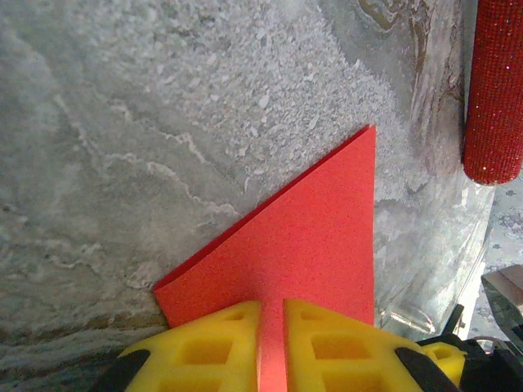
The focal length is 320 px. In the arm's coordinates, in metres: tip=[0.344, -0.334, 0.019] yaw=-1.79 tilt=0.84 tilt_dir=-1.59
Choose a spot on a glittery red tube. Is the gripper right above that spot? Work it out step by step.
Glittery red tube: pixel (494, 90)
Where the gripper would land: (255, 308)
Error right in the picture ≈ 0.193 m
Error up in the picture ≈ 0.066 m
Picture right, in the arm's axes = (cos(yaw), sin(yaw)) = (cos(-1.79), sin(-1.79)) = (-0.217, -0.976)
Picture up, in the arm's axes = (-sin(yaw), cos(yaw)) = (0.976, -0.217)
Move = error right × picture right + error up × picture up = 0.193 × (-0.217, -0.976) + 0.066 × (0.976, -0.217) = (0.023, -0.203) m
New position = tip + move = (0.344, -0.334) + (0.023, -0.203) = (0.367, -0.537) m
Distance to move = √(0.023² + (-0.203)²) = 0.204 m
Lined up (within 0.02 m)? 0.204 ≥ 0.02, so no
